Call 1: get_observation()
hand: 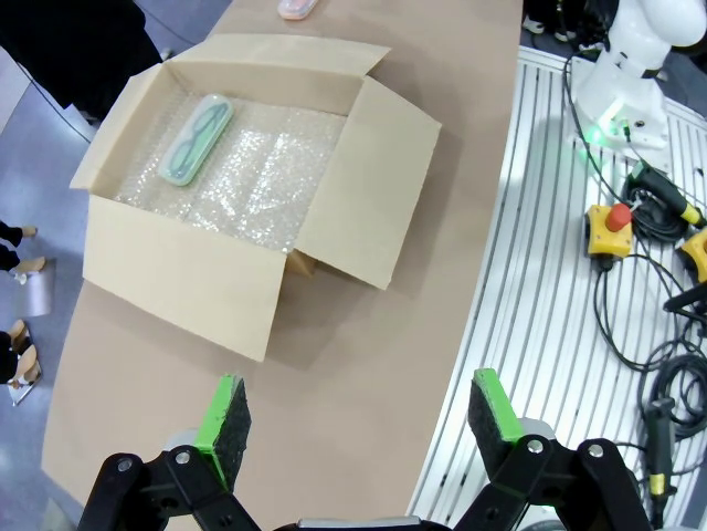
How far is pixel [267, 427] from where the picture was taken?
around 0.477 m
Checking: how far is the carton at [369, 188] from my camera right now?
around 0.454 m
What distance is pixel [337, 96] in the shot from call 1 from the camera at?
around 0.532 m
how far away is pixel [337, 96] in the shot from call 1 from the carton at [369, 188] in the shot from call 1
around 0.176 m
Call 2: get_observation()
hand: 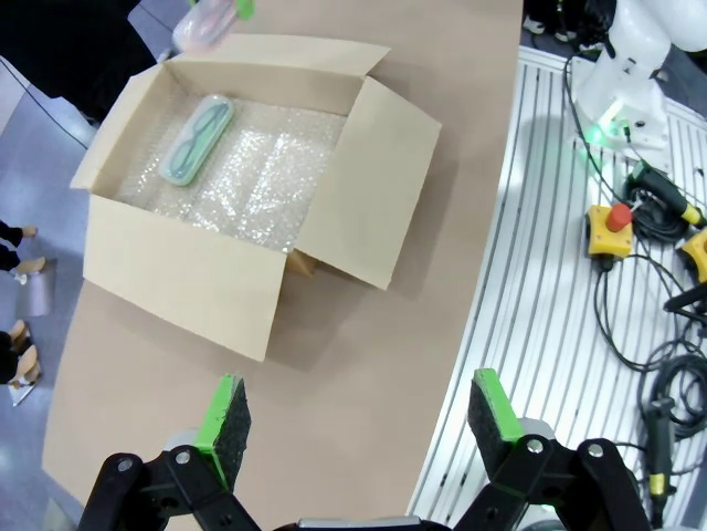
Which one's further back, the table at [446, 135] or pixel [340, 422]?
the table at [446, 135]
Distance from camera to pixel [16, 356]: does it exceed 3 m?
no
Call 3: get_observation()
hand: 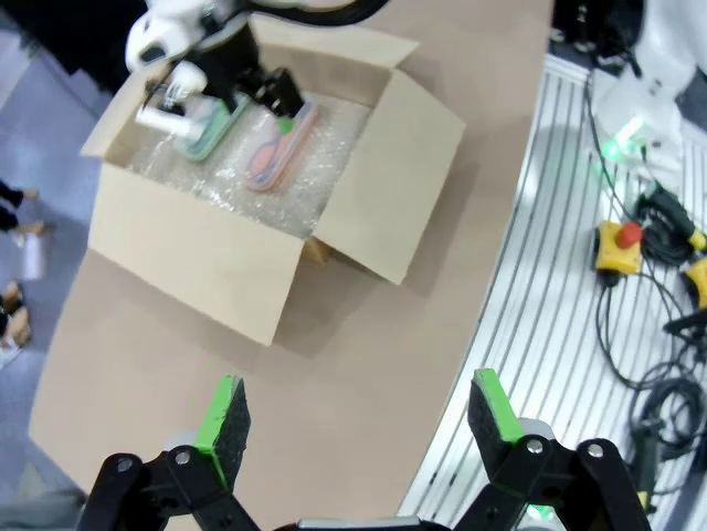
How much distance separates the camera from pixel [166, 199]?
around 0.459 m
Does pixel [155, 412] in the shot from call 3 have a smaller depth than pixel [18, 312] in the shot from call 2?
yes
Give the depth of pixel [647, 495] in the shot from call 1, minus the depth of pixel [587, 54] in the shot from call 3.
-1.066 m
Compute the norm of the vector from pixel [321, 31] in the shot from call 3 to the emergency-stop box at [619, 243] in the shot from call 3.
around 0.586 m
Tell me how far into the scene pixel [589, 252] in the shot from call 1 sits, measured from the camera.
around 0.596 m
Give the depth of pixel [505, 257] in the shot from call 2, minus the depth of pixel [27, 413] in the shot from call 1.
-0.855 m
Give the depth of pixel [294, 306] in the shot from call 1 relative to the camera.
around 0.514 m
